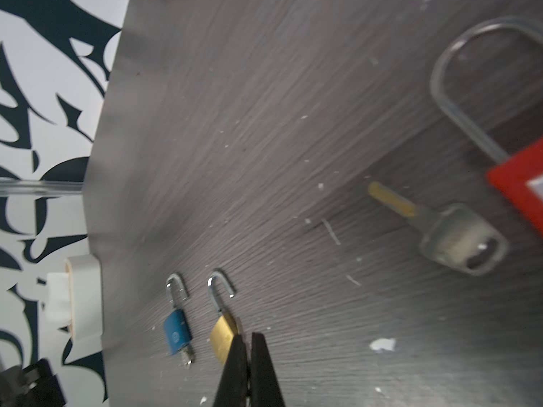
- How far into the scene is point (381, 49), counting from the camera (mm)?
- 123 millimetres
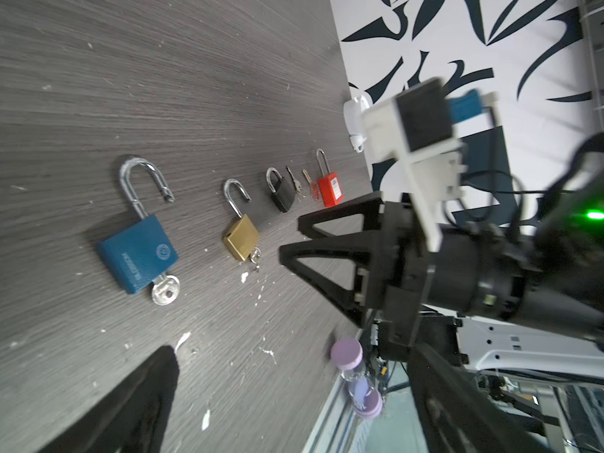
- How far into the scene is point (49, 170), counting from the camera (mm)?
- 131 millimetres
